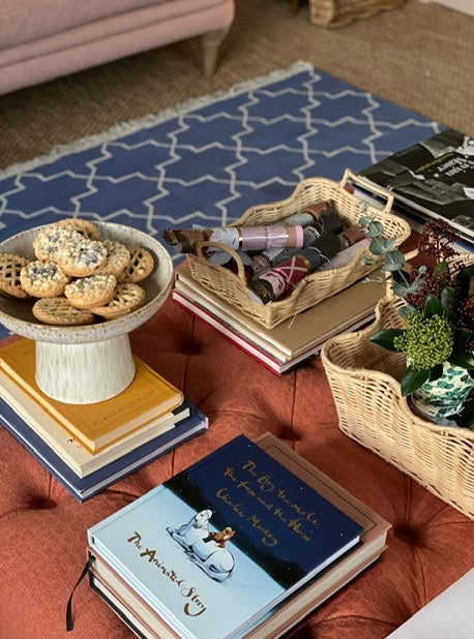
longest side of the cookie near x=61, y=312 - 0.2 feet
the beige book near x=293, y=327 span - 0.9 feet
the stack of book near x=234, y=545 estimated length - 1.0 feet
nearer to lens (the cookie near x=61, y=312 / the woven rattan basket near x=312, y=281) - The cookie
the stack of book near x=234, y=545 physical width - 0.7 feet
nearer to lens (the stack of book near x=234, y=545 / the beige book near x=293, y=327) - The stack of book
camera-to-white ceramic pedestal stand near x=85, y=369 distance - 5.3 feet
